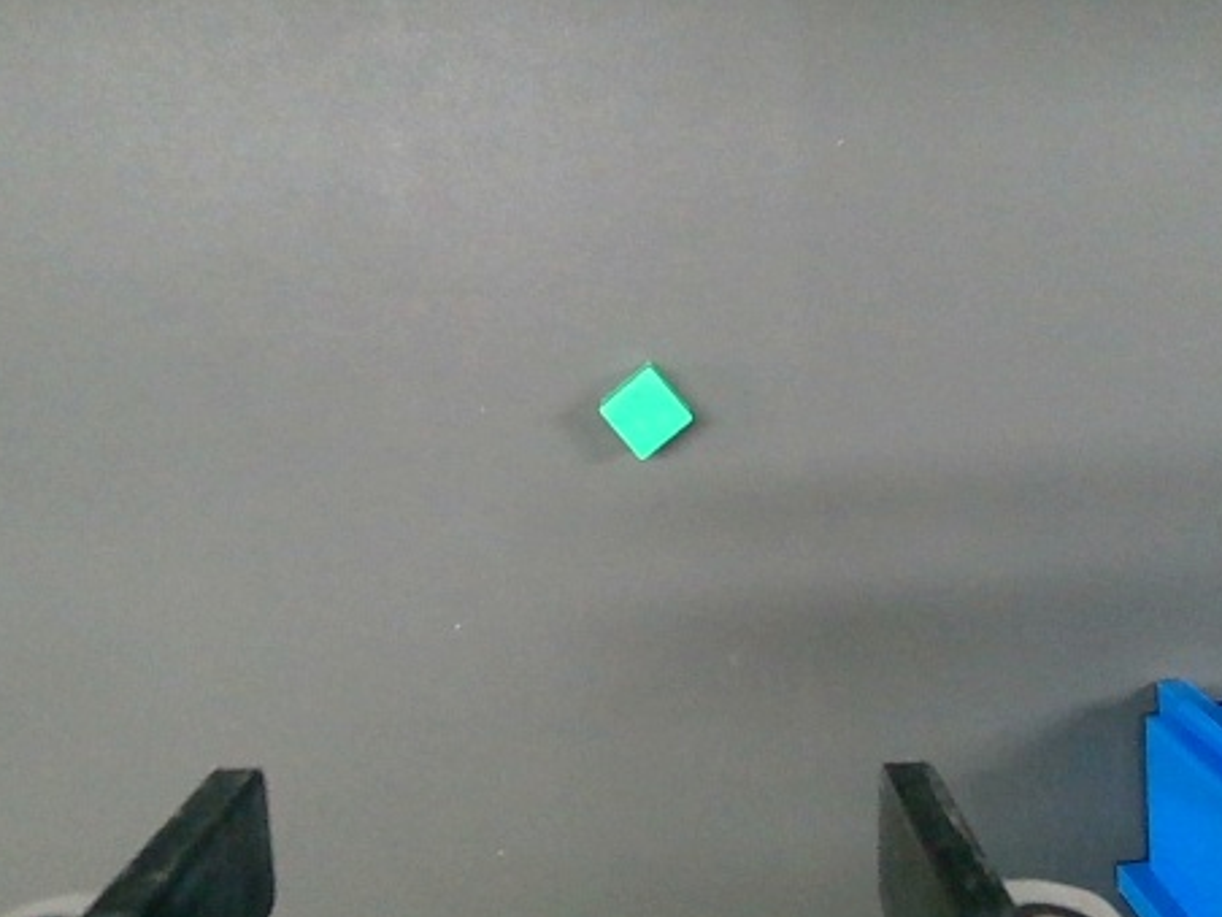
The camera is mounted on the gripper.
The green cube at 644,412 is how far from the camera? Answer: 55.2 cm
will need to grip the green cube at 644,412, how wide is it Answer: 3.6 cm
